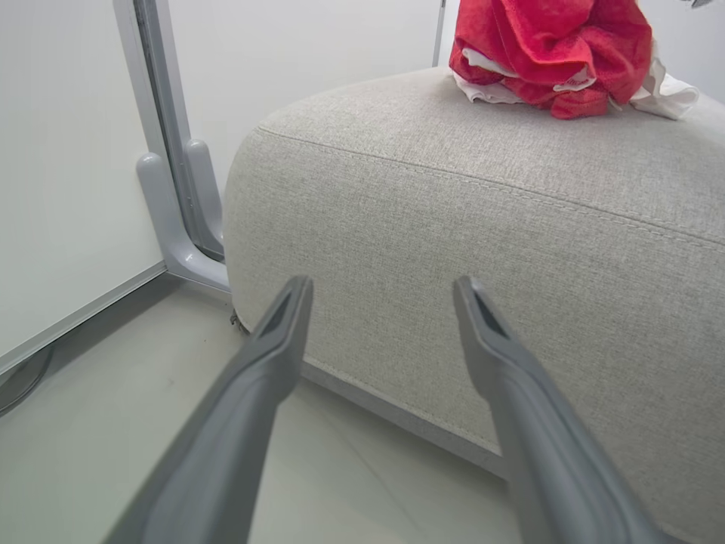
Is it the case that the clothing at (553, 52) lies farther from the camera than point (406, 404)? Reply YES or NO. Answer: NO
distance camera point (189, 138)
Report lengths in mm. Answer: about 577 millimetres
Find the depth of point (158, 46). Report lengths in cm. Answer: about 48.8 centimetres
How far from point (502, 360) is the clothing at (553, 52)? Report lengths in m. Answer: about 0.274 metres
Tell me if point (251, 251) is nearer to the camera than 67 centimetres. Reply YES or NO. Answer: YES
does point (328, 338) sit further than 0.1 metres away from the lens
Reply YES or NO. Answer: YES
